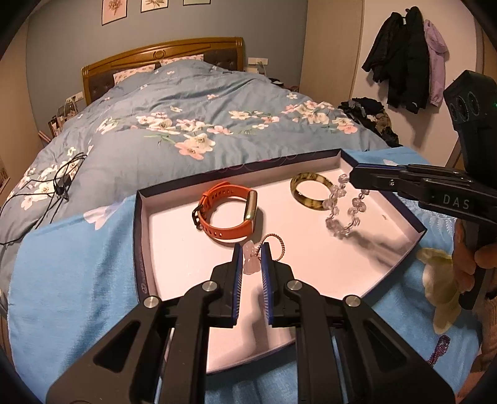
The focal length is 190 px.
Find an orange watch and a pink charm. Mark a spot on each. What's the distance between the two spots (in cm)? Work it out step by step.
Orange watch: at (225, 190), depth ≈ 21.5 cm
Pink charm: at (252, 263), depth ≈ 12.6 cm
Gap in the image plane ≈ 6.2 cm
Depth gap = 21.5 - 12.6 = 8.9 cm
Straight-line distance = √(gap in the image plane² + depth gap²) = √(6.2² + 8.9²) = 10.8 cm
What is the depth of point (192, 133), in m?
0.552
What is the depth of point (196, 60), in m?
1.418
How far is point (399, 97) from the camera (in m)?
0.993
